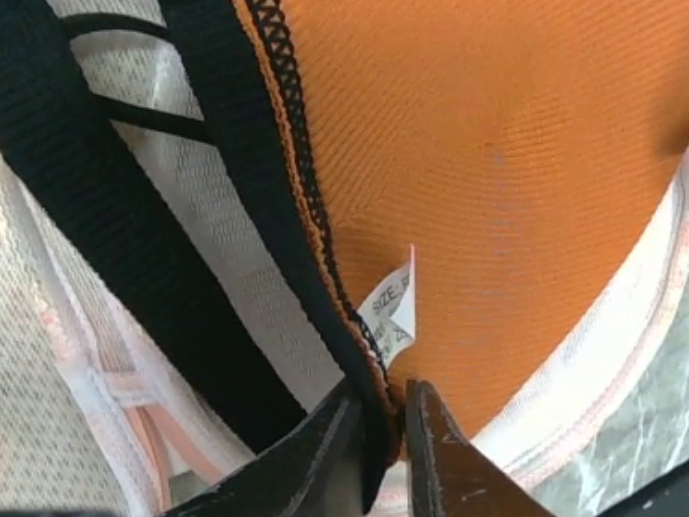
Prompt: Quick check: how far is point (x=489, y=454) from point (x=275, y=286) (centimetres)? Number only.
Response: 7.4

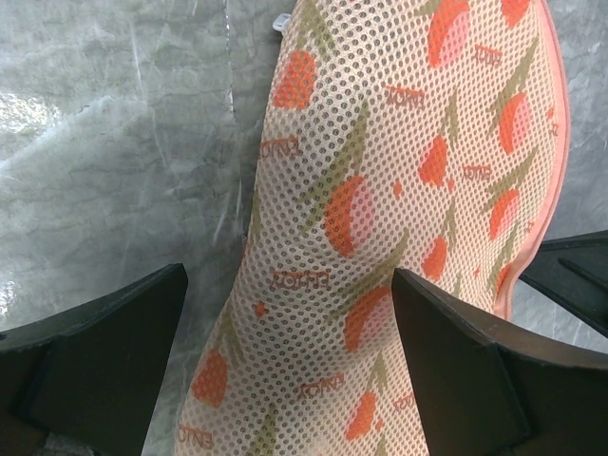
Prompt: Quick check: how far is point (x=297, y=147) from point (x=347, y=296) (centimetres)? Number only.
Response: 6.0

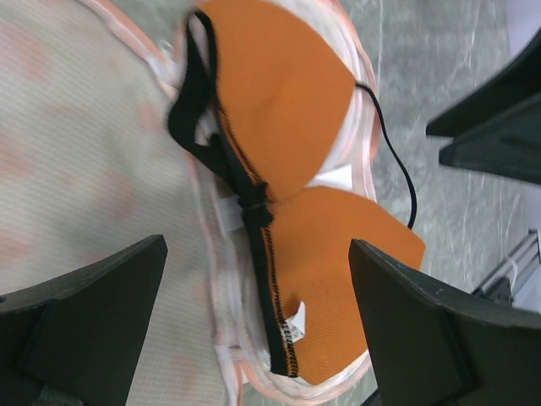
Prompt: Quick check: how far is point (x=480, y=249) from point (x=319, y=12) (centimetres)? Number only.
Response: 42.8

